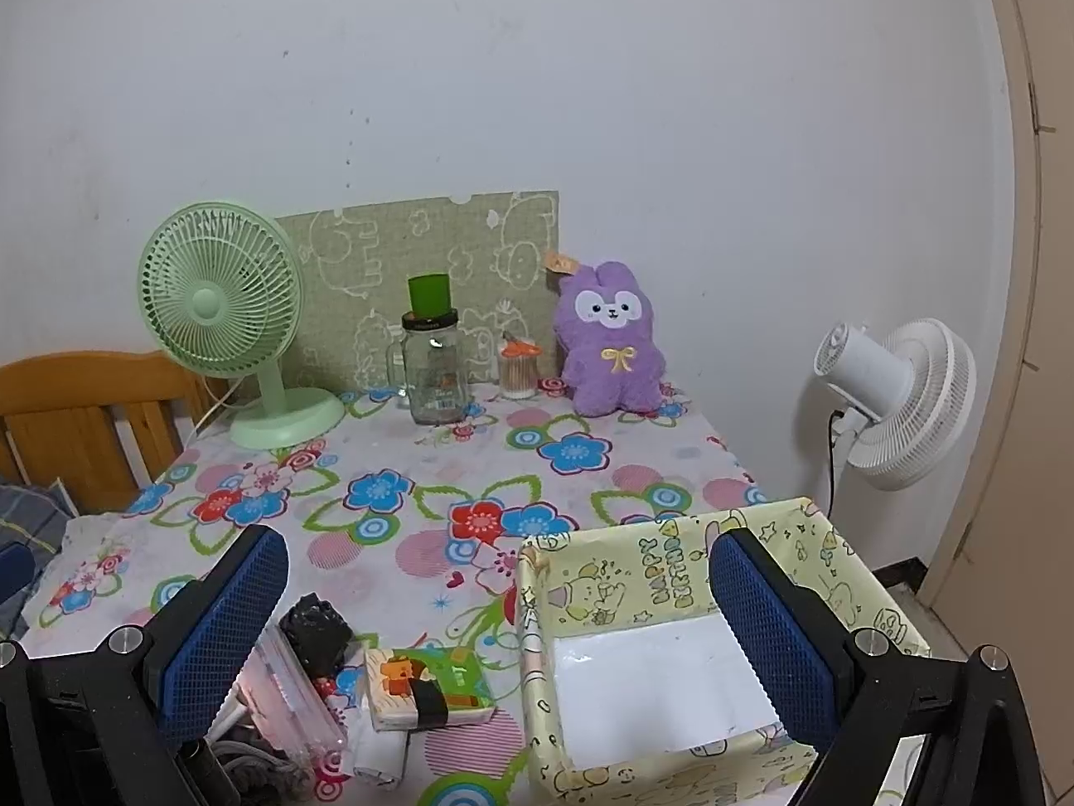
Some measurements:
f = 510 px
To slide the white floor fan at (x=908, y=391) horizontally in the image until it touches the purple plush, which way does the white floor fan move, left or right? Answer: left
If this photo were rotated 90 degrees clockwise, would the white floor fan be above or below the purple plush? Answer: below
